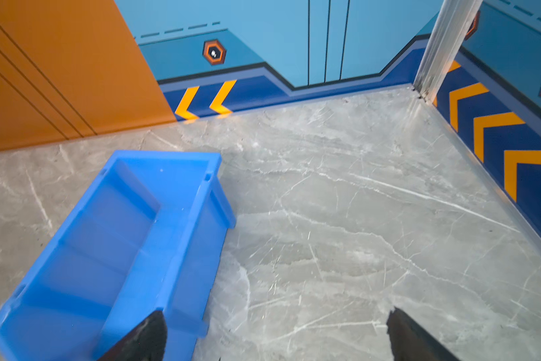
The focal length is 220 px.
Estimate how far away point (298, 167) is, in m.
0.402
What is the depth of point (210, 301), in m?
0.293
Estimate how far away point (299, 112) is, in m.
0.486
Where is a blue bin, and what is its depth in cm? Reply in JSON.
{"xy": [130, 258], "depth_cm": 32.5}
